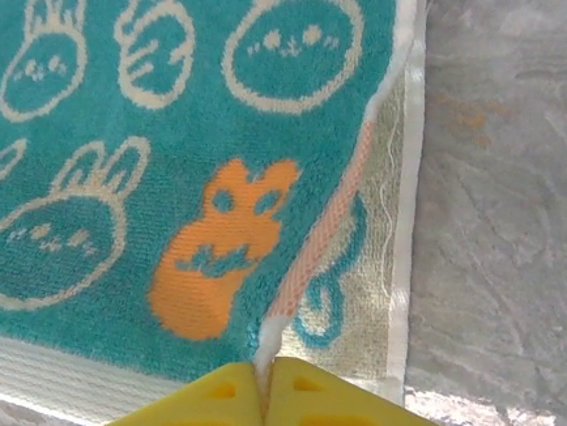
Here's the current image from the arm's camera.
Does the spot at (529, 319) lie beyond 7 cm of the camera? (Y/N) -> Y
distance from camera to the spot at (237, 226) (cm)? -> about 14.3 cm
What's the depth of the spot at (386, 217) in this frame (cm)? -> about 17.3 cm
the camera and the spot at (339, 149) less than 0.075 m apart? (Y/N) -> N
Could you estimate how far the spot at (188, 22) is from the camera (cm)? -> about 18.6 cm
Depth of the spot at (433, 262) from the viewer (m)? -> about 0.170 m
